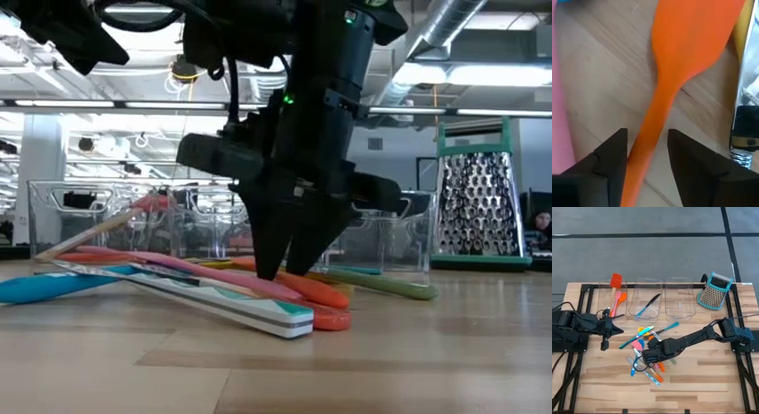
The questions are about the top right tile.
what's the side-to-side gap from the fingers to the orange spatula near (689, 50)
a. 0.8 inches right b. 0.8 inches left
a
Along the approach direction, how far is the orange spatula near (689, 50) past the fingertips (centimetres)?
0.7 centimetres
